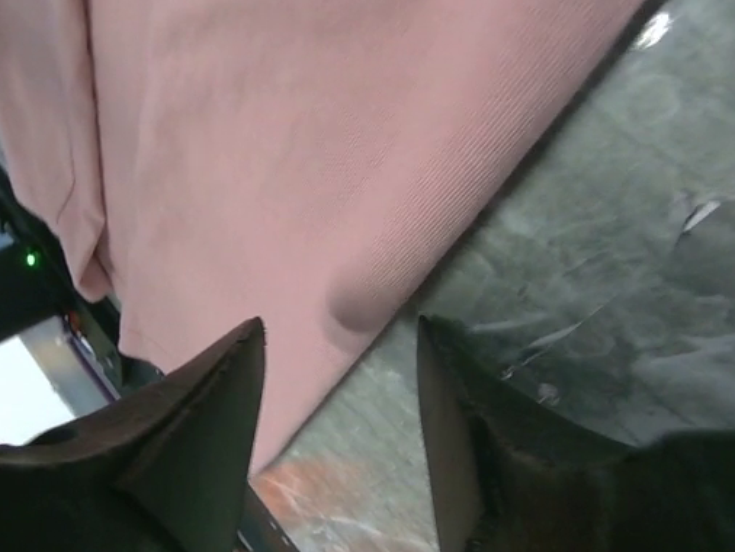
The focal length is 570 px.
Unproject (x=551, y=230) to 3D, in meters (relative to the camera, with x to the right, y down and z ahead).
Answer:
(0.035, -0.009, 0.108)

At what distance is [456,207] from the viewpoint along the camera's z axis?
0.115 metres

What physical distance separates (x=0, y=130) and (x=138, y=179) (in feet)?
0.479

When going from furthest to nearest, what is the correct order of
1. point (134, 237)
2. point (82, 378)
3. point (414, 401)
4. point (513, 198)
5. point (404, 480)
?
point (82, 378)
point (134, 237)
point (404, 480)
point (414, 401)
point (513, 198)

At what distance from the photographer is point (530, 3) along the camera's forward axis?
8.4 centimetres

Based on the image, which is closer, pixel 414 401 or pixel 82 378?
pixel 414 401

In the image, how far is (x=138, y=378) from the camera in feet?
1.323

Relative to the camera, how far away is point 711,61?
76 mm

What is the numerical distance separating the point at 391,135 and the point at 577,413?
7.2 cm

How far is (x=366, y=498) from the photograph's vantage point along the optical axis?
0.752 ft

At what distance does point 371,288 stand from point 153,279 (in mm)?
169

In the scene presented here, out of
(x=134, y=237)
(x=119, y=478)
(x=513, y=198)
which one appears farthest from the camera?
(x=134, y=237)

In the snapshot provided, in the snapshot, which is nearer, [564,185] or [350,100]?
[564,185]

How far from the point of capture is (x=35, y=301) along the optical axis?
400 mm

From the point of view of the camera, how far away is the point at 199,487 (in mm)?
92

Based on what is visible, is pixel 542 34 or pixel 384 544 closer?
pixel 542 34

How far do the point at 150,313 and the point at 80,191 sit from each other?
7.2cm

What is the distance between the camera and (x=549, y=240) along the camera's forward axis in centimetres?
10.9

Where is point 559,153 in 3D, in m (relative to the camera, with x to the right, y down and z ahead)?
(0.033, -0.021, 0.099)

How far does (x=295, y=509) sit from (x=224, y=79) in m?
0.227

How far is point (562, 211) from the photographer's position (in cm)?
10.4

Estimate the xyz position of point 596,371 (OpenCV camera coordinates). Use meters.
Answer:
(0.046, 0.019, 0.117)
